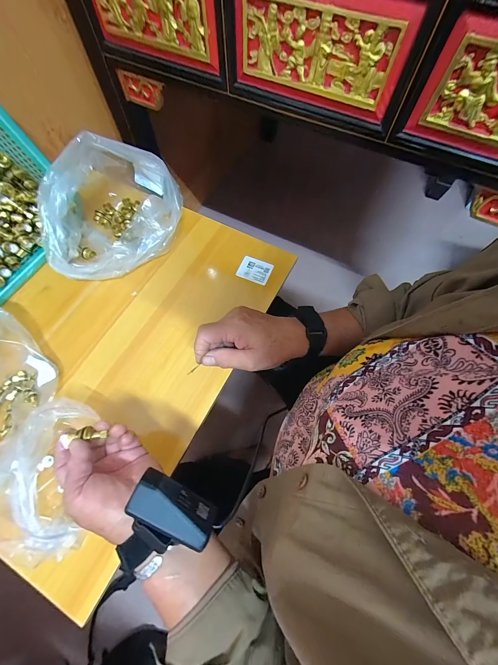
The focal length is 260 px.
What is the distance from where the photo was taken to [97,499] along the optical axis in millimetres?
226

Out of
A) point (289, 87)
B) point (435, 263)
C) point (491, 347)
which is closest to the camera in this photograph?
point (491, 347)

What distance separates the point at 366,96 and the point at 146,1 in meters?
0.376

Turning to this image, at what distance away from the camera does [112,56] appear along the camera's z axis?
506 mm

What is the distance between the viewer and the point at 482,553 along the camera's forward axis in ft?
0.397

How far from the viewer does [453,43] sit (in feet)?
0.993

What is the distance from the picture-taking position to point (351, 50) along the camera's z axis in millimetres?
351

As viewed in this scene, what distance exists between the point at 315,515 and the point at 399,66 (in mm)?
511

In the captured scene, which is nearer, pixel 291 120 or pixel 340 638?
pixel 340 638

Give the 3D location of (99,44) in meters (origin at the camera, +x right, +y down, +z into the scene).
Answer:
(-0.283, -0.543, 0.497)

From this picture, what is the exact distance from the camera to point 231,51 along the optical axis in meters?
0.413

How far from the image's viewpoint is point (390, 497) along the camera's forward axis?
0.163m

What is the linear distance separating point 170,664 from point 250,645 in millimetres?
64

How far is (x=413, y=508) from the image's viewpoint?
15.2 centimetres

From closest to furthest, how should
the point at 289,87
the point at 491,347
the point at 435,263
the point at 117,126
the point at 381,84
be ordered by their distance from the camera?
the point at 491,347
the point at 381,84
the point at 289,87
the point at 117,126
the point at 435,263

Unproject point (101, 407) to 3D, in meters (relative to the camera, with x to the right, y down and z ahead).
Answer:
(-0.226, 0.115, 0.405)

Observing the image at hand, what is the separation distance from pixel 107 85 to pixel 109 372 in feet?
2.035

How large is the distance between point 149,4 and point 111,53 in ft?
0.456

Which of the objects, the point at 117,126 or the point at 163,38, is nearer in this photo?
the point at 163,38

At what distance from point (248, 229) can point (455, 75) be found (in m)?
0.963

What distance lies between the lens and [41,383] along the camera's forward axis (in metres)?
0.398

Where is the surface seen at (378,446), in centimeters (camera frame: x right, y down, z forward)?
(9.2, 8.1, 18.8)

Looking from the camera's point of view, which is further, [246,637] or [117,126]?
[117,126]
